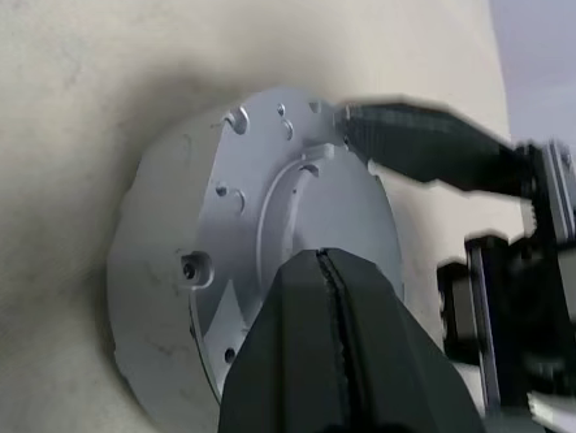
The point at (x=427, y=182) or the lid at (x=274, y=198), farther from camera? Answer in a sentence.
The point at (x=427, y=182) is deeper.

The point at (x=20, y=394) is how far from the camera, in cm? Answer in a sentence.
I'd estimate 9 cm.

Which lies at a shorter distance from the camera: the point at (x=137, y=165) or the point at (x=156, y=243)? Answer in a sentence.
The closer one is the point at (x=156, y=243).

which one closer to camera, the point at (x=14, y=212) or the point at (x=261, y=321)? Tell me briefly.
the point at (x=261, y=321)

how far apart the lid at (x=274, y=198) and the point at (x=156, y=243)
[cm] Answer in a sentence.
It comes to 3 cm.

